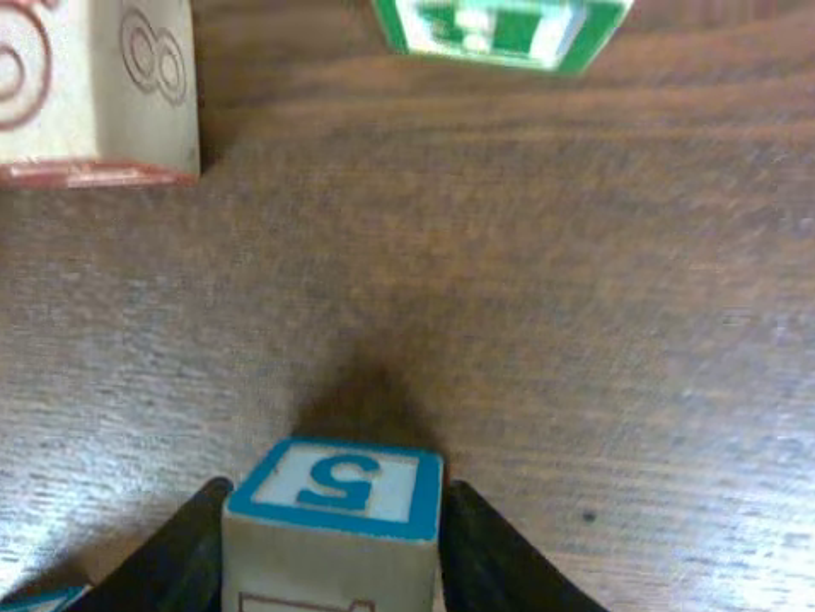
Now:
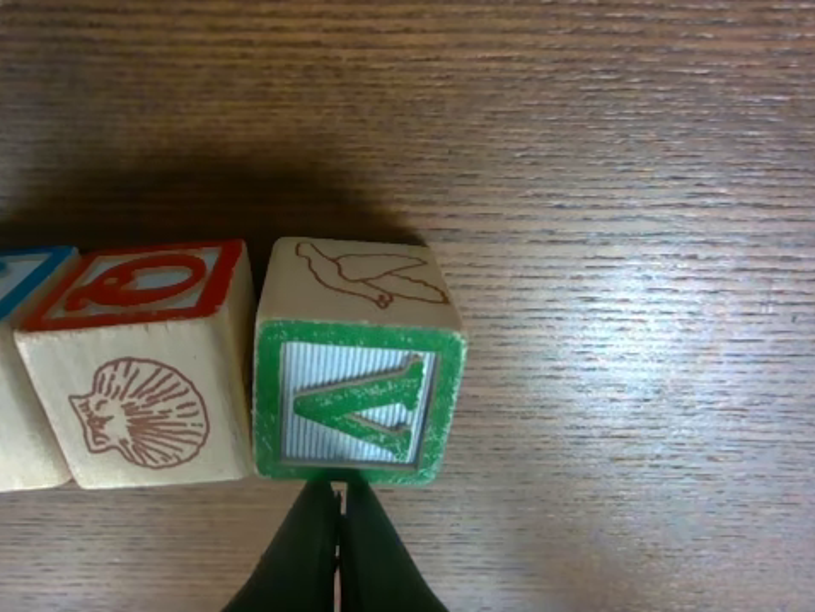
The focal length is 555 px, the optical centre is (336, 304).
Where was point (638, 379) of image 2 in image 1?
out of view
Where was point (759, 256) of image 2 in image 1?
out of view
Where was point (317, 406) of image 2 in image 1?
out of view
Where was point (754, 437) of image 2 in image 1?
out of view
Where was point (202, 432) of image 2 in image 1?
out of view
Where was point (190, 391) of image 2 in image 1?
out of view
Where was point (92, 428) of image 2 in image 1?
out of view
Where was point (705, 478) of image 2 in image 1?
out of view
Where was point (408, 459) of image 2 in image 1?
out of view
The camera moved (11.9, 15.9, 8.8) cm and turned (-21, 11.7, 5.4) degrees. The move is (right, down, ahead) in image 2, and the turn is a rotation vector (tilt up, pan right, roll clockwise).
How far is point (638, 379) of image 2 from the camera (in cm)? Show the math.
Match in image 1: out of view, so can't triangulate
Depth by eye ≈ 11.9 cm
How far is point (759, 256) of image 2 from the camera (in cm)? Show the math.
Match in image 1: out of view, so can't triangulate
Depth by eye ≈ 10.6 cm
